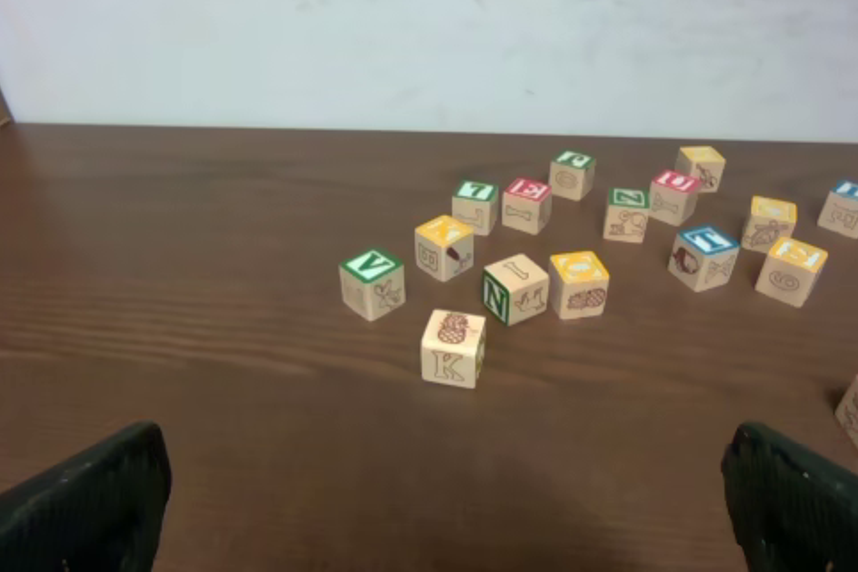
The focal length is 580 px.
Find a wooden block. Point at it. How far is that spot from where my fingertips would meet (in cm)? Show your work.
Where the fingertips would meet: pixel (436, 456), depth: about 9.5 cm
Wooden block: pixel (456, 330), depth: about 31.3 cm
Ahead = object depth - fingertip depth = 31.3 - 9.5 = 21.8 cm
Right of the fingertips: about 0.9 cm
Down from the fingertips: about 0.9 cm
Straight-line distance = sqrt(ahead^2 + right^2 + down^2) = sqrt(21.8^2 + 0.9^2 + 0.9^2) = 21.8 cm
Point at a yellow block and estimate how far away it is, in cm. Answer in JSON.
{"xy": [444, 230], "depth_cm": 39.8}
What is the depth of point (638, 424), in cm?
29.8
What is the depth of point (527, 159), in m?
0.559
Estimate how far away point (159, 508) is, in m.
0.094
